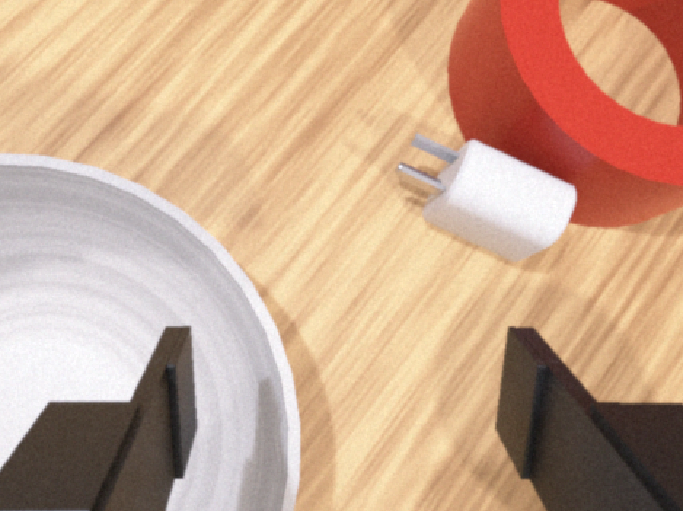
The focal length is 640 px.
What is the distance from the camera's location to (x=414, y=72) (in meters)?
0.25

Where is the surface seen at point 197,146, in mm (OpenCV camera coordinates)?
(-52, -39, 227)

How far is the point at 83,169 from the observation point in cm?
17.0

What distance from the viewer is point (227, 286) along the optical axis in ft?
0.58

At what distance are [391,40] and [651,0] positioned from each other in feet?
0.34

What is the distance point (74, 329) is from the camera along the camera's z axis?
7.92 inches

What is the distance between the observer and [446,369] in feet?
0.74

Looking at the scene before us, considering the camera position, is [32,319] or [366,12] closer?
[32,319]

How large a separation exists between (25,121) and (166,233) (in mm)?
82

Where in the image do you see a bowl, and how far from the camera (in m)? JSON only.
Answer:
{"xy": [10, 332], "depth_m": 0.198}

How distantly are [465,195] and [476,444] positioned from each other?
87 mm

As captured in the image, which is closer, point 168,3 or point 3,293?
point 3,293

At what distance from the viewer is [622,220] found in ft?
0.78

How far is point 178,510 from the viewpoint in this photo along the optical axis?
19.0 centimetres

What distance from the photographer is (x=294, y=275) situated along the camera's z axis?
0.22 metres

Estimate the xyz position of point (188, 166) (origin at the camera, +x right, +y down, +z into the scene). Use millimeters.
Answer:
(-54, -31, 224)

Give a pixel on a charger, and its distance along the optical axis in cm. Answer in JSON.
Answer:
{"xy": [491, 198], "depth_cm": 20.1}

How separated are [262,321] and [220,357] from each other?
0.03m

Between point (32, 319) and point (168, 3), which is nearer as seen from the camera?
point (32, 319)
